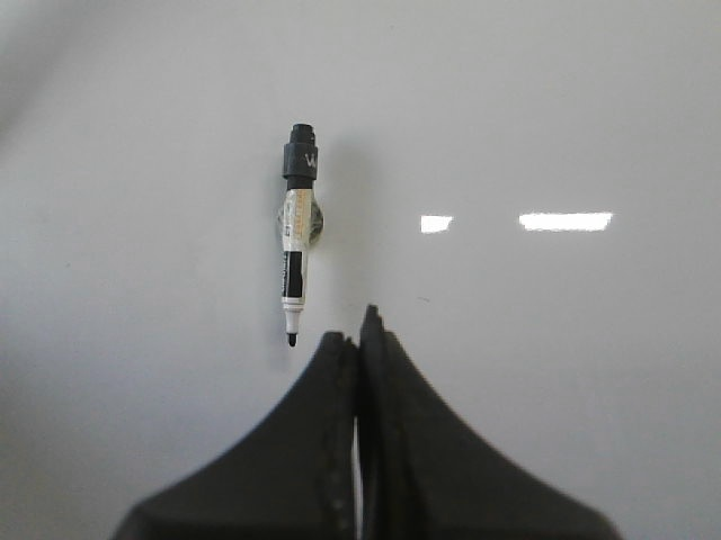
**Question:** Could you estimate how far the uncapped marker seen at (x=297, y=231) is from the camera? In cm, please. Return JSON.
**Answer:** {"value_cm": 34}

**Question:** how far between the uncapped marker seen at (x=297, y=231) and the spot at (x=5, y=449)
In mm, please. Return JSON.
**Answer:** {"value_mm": 244}

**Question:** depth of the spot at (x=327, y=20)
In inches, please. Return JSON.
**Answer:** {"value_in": 15}

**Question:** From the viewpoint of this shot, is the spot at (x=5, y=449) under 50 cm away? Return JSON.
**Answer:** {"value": true}

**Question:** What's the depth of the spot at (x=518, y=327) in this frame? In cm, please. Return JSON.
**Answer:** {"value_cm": 35}

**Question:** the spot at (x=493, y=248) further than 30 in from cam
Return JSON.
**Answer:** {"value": false}

